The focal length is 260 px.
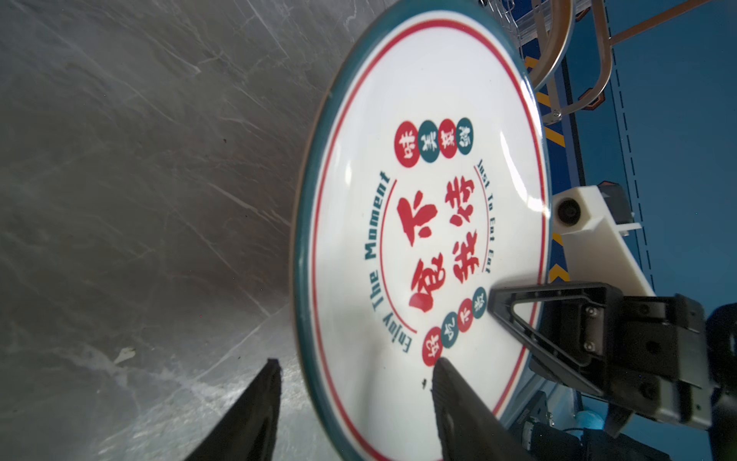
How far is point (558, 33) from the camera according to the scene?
0.607ft

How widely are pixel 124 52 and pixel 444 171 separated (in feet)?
0.593

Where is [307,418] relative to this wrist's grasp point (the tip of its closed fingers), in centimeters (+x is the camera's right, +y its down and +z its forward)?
(-3.8, 7.6, 8.6)

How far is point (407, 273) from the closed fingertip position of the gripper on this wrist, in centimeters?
4.5

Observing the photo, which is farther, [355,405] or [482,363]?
[482,363]

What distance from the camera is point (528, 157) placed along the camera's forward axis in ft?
0.584

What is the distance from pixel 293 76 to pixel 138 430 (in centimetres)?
22.5

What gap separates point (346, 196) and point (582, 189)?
0.702 ft

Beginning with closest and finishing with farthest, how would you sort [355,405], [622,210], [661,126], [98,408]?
[355,405], [98,408], [622,210], [661,126]

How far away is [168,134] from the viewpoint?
0.146 metres

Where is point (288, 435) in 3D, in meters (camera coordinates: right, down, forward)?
(-0.048, 0.130, 0.172)

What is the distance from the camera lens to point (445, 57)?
0.390ft

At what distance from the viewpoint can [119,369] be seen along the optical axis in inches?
4.88

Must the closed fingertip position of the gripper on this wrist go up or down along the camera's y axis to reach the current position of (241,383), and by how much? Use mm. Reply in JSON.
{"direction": "down", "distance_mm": 39}

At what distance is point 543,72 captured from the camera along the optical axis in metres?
0.197

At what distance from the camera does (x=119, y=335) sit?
0.411ft

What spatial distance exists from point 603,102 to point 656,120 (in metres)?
0.094

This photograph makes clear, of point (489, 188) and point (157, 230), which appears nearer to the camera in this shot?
point (157, 230)

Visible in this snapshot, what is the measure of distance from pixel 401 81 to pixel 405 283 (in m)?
0.081

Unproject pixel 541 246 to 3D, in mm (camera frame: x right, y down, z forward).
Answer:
(136, 14, 194)

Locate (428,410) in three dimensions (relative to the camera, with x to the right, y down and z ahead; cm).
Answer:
(3.3, 8.2, 12.2)

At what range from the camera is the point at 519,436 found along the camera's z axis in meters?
0.376

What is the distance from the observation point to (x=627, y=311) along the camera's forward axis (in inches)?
6.59

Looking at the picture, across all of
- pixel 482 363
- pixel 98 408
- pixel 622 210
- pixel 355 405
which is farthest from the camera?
pixel 622 210

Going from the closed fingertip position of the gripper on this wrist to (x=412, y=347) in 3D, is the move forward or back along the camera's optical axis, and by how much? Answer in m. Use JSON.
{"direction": "forward", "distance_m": 0.025}

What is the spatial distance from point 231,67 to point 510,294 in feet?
0.769

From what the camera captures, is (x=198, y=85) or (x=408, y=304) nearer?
(x=408, y=304)
